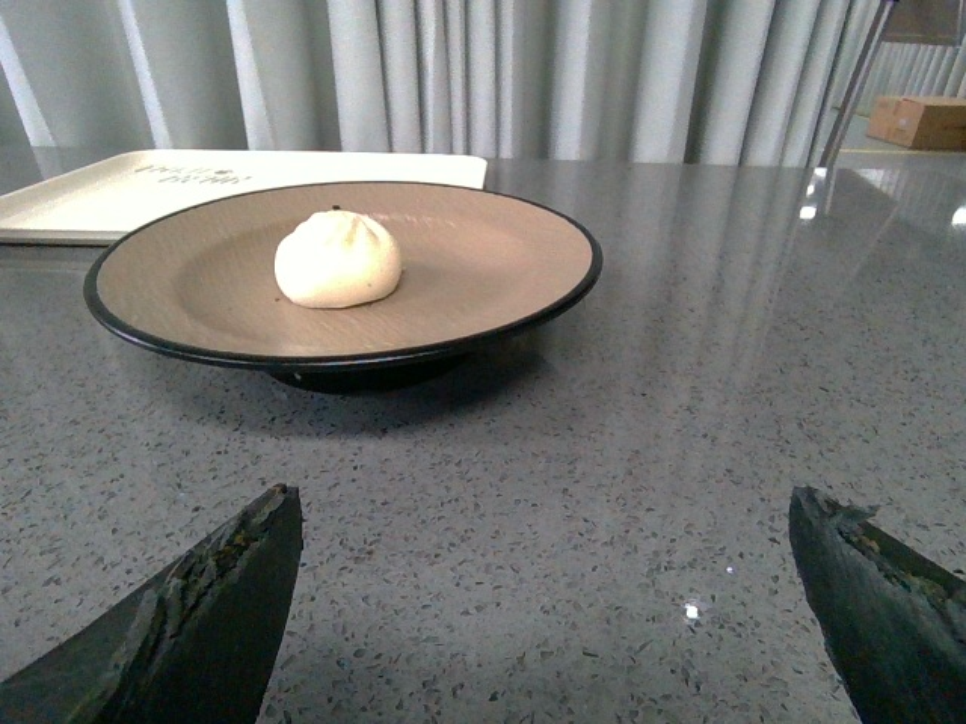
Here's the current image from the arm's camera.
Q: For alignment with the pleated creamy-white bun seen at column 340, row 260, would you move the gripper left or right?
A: Hmm, left.
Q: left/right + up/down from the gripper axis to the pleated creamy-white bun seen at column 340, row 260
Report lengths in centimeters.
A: Move 7.2 centimeters to the left and 2.1 centimeters down.
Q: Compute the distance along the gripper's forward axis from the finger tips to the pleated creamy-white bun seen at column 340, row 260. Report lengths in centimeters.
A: Roughly 17.8 centimeters ahead of the tips.
